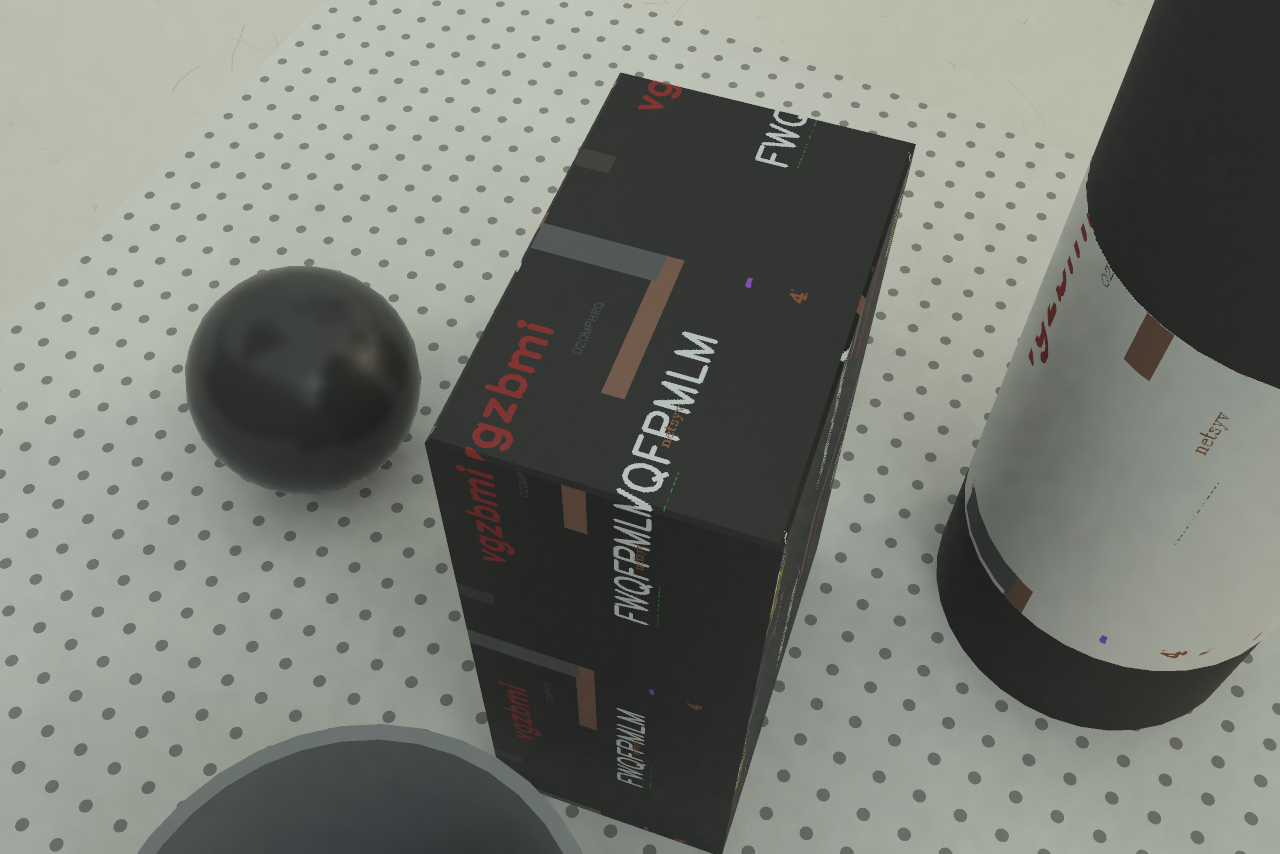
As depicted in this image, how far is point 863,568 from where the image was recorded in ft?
1.287

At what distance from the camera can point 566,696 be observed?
0.951 feet

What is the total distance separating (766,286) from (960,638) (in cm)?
17.6

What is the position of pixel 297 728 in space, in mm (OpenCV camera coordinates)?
(-94, 82, 363)

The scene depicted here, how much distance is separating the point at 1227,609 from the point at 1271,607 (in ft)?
0.043

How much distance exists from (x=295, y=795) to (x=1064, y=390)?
0.584 feet

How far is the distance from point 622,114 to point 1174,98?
0.102m

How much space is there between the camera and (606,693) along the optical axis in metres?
0.281

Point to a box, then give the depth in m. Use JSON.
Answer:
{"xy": [662, 444], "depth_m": 0.219}

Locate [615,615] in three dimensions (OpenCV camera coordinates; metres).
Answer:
(-0.005, 0.035, 0.248)

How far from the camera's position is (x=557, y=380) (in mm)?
226

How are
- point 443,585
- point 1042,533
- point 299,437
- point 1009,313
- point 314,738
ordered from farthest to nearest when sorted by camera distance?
point 1009,313
point 443,585
point 299,437
point 1042,533
point 314,738

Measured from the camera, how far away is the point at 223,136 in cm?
49.2

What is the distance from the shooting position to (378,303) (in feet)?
1.241

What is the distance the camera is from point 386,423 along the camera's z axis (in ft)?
1.223

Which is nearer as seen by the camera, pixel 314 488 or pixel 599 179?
pixel 599 179

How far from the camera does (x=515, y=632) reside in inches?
10.67

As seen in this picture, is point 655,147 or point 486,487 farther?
point 655,147
